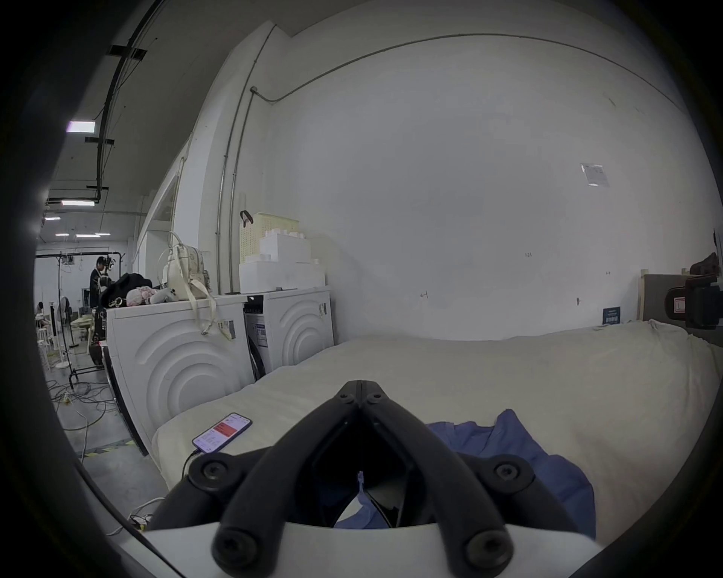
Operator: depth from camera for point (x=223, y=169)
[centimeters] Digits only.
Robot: 143.4
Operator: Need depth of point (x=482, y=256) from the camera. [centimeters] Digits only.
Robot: 109.1
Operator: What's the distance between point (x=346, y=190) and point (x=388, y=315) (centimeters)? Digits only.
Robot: 94.0
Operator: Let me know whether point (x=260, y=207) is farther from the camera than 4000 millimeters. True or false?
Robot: false
